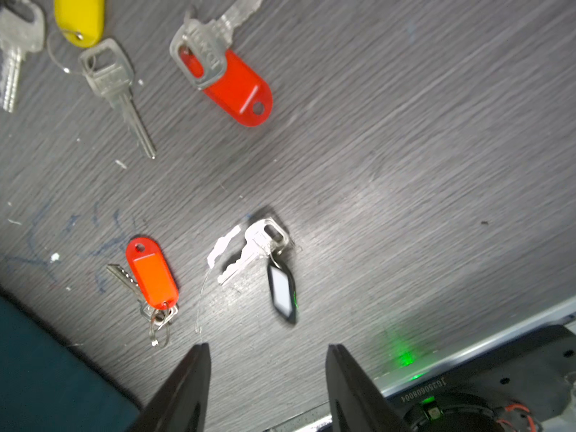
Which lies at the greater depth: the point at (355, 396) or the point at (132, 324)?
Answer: point at (132, 324)
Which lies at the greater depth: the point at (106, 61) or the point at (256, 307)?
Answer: point at (256, 307)
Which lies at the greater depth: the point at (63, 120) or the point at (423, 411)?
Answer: point at (423, 411)
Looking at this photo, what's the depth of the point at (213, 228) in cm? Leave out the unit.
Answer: 14.6
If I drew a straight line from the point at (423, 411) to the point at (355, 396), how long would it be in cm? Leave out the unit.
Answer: 17.2
